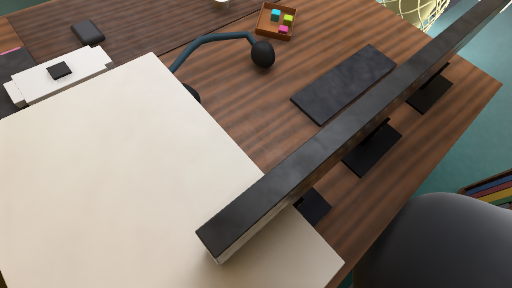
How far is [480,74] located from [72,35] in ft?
5.78

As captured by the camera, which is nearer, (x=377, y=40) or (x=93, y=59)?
(x=93, y=59)

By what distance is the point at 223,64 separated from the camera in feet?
3.33

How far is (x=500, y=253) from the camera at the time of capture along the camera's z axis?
56.0 cm

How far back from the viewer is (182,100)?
0.54m

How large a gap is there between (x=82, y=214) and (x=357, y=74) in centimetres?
102.8

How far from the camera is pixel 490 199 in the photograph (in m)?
1.34

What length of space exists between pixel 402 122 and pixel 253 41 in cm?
65.7

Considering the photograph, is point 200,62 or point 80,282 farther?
point 200,62

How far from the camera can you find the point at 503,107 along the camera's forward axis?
2109mm

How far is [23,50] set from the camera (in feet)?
3.02

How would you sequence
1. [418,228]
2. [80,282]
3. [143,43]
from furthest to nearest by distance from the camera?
[143,43], [418,228], [80,282]

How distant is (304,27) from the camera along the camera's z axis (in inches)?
46.40

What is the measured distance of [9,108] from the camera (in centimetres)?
80.5

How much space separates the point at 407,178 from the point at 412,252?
27.6cm

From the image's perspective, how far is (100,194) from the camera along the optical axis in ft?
1.40

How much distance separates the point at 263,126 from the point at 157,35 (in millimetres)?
603

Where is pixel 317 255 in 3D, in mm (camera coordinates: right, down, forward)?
(102, 185, 416)

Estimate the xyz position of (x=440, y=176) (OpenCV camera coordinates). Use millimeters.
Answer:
(1270, 224, 1730)

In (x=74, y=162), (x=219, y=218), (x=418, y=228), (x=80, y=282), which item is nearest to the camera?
(x=219, y=218)

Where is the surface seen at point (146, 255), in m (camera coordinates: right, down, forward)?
(-0.170, 0.173, 0.391)

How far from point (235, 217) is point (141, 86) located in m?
0.40

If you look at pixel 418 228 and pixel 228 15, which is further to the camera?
pixel 228 15
